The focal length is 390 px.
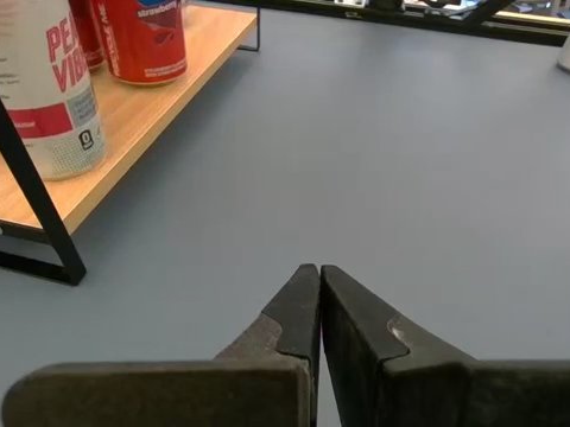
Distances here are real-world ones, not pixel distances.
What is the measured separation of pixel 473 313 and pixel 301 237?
0.386ft

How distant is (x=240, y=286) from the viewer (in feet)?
0.769

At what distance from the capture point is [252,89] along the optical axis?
439 mm

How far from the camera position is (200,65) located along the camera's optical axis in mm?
365

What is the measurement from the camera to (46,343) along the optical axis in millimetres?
198

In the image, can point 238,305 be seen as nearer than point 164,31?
Yes

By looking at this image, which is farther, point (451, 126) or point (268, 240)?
point (451, 126)

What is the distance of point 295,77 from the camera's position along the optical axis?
0.469 meters

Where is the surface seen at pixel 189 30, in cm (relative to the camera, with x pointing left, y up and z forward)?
(10.8, 20.7, 43.3)

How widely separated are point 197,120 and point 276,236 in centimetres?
17.4

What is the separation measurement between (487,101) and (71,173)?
447 millimetres

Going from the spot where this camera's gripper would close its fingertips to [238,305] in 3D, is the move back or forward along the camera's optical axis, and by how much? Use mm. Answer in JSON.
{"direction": "forward", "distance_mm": 115}

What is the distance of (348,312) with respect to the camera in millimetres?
76

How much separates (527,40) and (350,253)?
1.967 ft

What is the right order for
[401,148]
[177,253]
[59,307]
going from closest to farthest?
[59,307]
[177,253]
[401,148]

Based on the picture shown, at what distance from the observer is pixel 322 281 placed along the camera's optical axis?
0.093m

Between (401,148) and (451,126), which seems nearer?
(401,148)

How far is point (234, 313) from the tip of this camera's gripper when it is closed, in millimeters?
123

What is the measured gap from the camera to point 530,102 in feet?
1.513

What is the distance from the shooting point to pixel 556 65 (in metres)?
0.560

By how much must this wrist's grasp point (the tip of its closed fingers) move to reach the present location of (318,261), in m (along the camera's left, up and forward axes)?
(-0.012, -0.011, 0.145)

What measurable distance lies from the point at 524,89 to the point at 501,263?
334 millimetres

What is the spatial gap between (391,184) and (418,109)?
15.1 cm

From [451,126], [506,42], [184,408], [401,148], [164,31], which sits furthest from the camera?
[506,42]

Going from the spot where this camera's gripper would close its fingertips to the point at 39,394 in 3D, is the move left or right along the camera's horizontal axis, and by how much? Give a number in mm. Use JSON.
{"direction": "left", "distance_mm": 33}

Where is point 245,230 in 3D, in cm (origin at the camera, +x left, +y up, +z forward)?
(2.8, -1.2, 27.1)

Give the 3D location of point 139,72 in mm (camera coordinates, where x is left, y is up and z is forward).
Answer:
(117, 113, 308)
